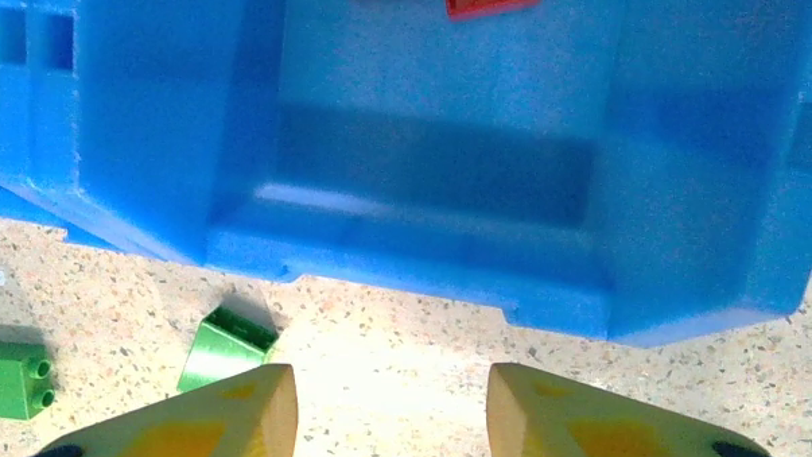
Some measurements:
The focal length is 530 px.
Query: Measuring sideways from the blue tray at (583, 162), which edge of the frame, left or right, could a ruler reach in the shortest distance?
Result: Right.
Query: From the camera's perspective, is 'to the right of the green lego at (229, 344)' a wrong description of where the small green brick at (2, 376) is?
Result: Yes.
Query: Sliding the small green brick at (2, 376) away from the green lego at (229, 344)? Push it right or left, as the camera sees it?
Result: Left.
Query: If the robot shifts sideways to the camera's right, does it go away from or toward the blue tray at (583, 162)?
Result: Toward.
